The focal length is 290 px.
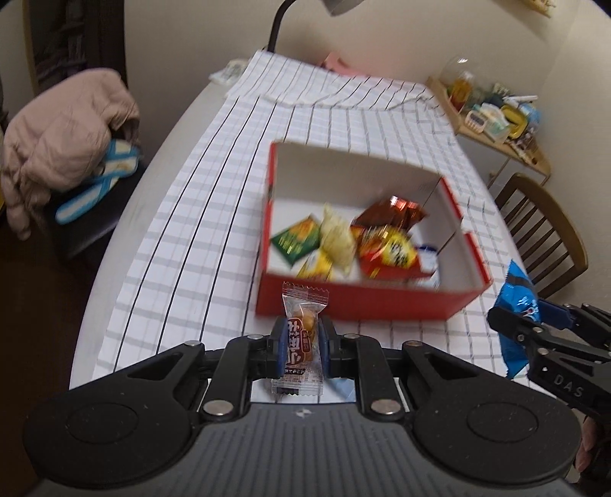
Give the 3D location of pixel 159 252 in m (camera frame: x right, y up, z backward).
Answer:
(-0.197, 0.003, -0.361)

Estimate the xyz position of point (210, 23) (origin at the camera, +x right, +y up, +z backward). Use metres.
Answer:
(-0.345, 0.866, -0.768)

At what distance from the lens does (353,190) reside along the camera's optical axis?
45.1 cm

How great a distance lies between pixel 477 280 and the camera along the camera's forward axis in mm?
324

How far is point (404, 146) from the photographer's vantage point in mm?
671

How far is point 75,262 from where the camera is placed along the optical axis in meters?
0.648

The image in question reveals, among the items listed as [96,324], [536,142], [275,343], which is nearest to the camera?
[275,343]

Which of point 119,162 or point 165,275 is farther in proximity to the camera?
point 119,162

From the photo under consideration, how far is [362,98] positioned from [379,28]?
37.6 cm

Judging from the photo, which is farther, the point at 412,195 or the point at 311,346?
the point at 412,195

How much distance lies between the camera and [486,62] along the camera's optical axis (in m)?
0.820

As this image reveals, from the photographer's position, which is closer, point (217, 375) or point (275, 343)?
point (217, 375)

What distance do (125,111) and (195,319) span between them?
0.911 metres

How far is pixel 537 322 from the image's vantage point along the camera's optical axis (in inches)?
5.52

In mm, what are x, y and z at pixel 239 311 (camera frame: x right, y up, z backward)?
(-77, -69, -340)

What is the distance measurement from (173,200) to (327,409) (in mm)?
434

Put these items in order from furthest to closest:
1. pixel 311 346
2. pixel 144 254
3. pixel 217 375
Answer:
pixel 144 254
pixel 311 346
pixel 217 375

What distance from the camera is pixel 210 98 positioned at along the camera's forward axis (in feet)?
2.083

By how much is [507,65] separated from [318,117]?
1.006m

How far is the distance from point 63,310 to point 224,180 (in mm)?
1005

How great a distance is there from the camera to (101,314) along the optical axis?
29.1cm

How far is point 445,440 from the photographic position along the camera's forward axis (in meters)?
0.044

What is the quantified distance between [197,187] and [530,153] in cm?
133.1
